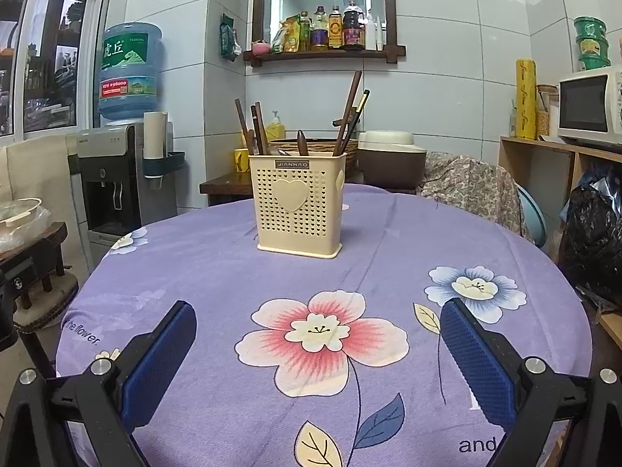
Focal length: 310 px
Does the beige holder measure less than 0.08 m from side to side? Nope
